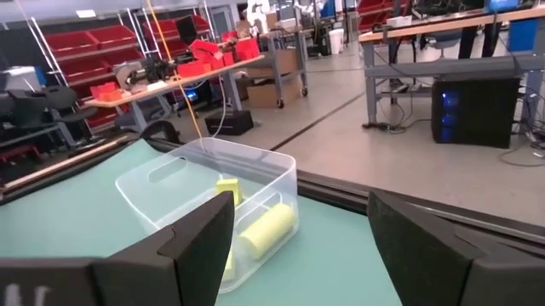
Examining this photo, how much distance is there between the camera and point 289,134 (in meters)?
2.750

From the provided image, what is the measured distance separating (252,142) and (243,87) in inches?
54.35

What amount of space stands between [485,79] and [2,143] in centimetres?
462.2

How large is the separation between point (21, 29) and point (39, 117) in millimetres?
4060

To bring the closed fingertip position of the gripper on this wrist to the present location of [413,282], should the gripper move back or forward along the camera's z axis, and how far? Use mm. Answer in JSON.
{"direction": "back", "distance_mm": 32}

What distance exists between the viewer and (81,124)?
3479 millimetres

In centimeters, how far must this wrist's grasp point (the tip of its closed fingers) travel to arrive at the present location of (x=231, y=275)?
16.8

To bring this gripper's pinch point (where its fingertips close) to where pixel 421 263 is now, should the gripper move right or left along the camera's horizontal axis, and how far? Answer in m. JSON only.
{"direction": "right", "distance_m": 0.029}

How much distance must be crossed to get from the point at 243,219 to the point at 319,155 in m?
2.054

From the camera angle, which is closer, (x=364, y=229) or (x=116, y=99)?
(x=364, y=229)

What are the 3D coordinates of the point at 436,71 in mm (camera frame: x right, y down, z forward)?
(1227, -626, 2065)

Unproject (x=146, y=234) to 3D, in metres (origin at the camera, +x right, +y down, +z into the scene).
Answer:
(-0.163, 0.103, 0.351)

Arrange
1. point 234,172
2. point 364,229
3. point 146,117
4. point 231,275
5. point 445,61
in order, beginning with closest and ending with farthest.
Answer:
point 231,275
point 364,229
point 234,172
point 445,61
point 146,117

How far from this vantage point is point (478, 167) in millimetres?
1695

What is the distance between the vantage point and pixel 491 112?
175.2 cm

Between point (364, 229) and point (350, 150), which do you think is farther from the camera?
point (350, 150)

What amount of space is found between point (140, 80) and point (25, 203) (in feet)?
7.020

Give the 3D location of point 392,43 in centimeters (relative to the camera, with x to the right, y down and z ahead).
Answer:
(111.0, -103.6, 255.5)

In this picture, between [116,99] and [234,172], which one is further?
[116,99]

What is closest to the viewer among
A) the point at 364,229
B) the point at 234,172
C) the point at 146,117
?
the point at 364,229

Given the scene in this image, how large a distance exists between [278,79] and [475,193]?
248.5 centimetres

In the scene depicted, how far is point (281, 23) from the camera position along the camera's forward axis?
3.444 metres

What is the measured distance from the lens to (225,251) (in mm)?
91

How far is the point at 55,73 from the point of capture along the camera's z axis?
3.432m

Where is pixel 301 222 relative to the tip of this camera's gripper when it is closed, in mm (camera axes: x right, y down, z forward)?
(21, 59, 204)

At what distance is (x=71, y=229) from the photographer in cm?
39.6

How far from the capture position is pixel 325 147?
235.4 centimetres
